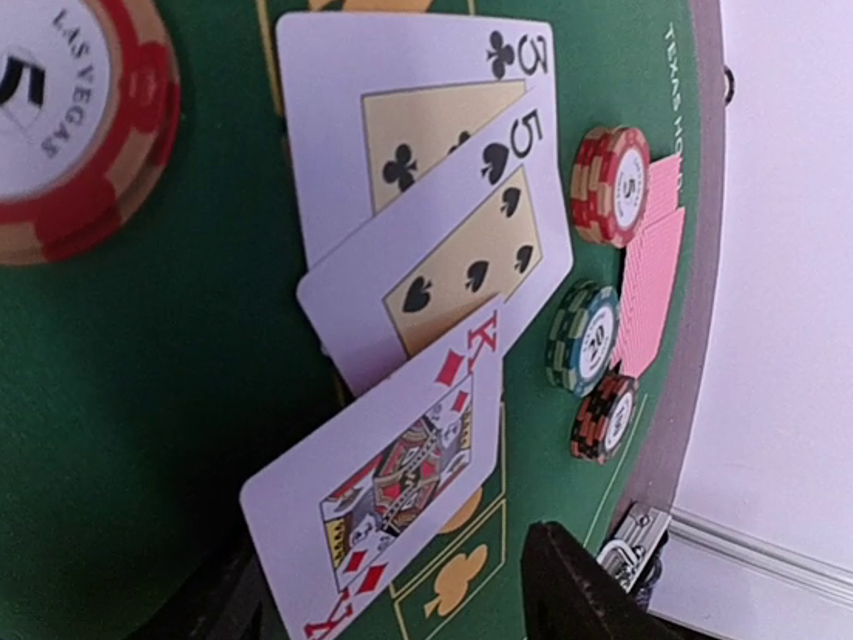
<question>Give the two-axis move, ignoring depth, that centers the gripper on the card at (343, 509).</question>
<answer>left by 1cm, up by 1cm</answer>
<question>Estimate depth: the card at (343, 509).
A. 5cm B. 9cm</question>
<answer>B.</answer>
